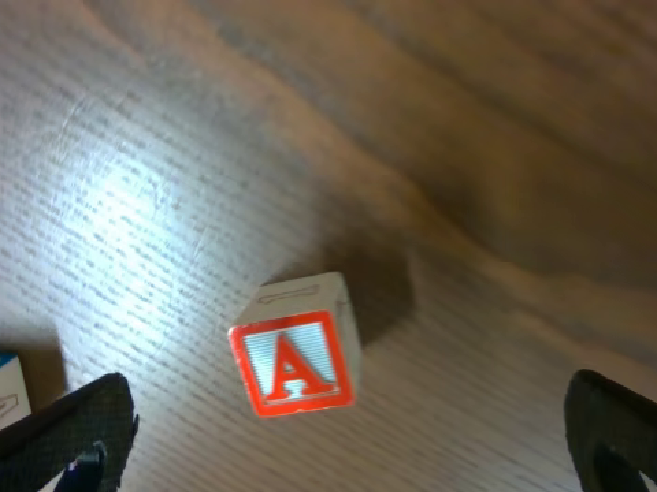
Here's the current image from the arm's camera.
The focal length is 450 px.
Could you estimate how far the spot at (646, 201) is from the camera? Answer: Along the camera's viewing axis, the spot at (646, 201) is 12.9 centimeters out.
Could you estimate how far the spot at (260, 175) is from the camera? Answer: Along the camera's viewing axis, the spot at (260, 175) is 14.0 centimeters out.
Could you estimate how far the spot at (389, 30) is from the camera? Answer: Along the camera's viewing axis, the spot at (389, 30) is 12.5 centimeters out.
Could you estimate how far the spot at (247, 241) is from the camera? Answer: Along the camera's viewing axis, the spot at (247, 241) is 14.7 centimeters out.
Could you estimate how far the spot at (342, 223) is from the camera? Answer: Along the camera's viewing axis, the spot at (342, 223) is 14.2 centimeters out.
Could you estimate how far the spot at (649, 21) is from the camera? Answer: Along the camera's viewing axis, the spot at (649, 21) is 11.6 centimeters out.
